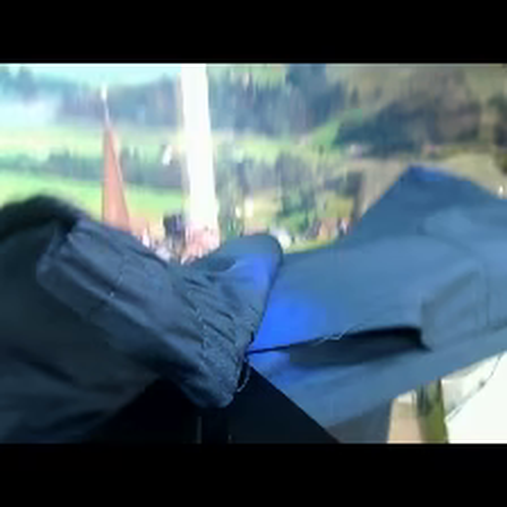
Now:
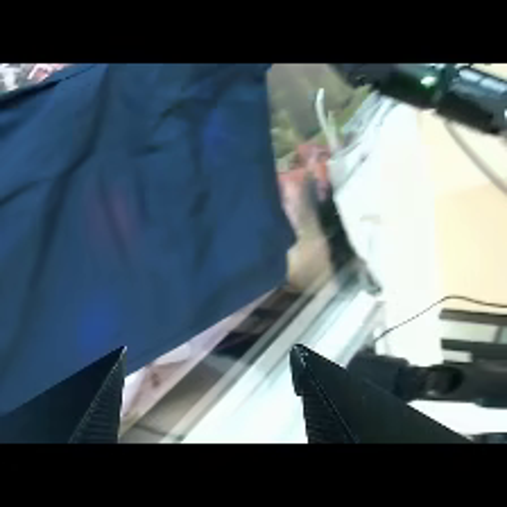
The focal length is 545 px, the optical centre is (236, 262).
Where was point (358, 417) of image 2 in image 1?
on the gripper
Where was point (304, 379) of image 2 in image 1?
on the gripper
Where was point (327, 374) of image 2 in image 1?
on the gripper
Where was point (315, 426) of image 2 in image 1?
on the gripper
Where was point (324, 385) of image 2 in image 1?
on the gripper
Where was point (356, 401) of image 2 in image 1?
on the gripper
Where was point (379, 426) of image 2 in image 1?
on the gripper
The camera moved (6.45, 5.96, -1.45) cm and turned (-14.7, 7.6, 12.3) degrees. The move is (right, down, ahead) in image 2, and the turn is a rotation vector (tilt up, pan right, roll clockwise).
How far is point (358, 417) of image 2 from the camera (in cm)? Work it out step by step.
Match in image 1: it moves with the camera, so can't triangulate
Estimated depth ≈ 12.3 cm
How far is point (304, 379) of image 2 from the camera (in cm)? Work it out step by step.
Match in image 1: it moves with the camera, so can't triangulate
Estimated depth ≈ 15.4 cm
